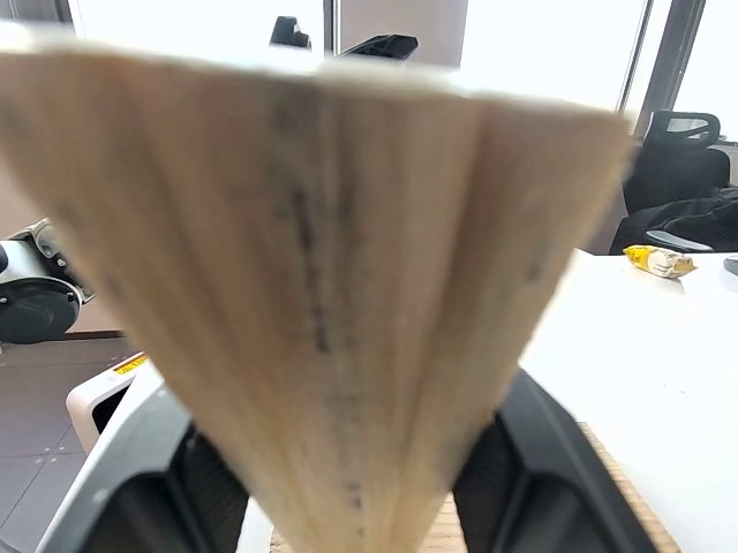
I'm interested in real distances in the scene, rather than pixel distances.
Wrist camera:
Length of the straight line joining point 716,271 and point 313,277? Answer: Approx. 942 millimetres.
Need the farther of point 716,271 and point 554,104 from the camera. Answer: Point 716,271.
Find the depth of point 17,315. Answer: Approx. 261 millimetres.
Find the depth of point 640,425. Answer: Approx. 317 millimetres.
i need the depth for point 630,387 Answer: Approx. 363 millimetres.
Give me the range from the camera to point 513,136. Answer: Approx. 38 millimetres.
Compute the depth of point 313,277 in camera coordinates. Answer: Approx. 44 millimetres.
